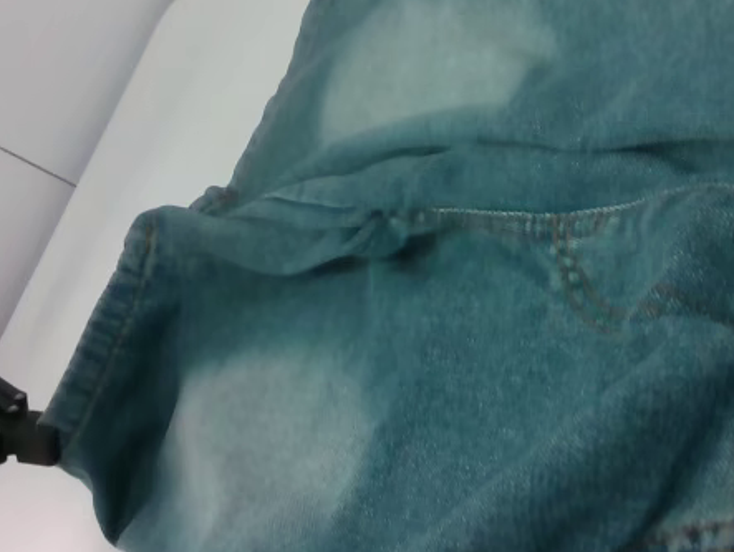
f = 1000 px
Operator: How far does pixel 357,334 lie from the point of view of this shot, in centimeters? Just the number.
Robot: 40.9
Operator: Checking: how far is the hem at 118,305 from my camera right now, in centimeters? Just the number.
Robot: 54.5
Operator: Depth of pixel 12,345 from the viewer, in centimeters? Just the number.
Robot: 85.7
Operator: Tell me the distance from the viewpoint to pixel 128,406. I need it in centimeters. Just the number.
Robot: 52.9
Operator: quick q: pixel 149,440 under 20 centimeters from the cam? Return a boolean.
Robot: false
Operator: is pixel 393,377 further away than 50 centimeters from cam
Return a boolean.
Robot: false
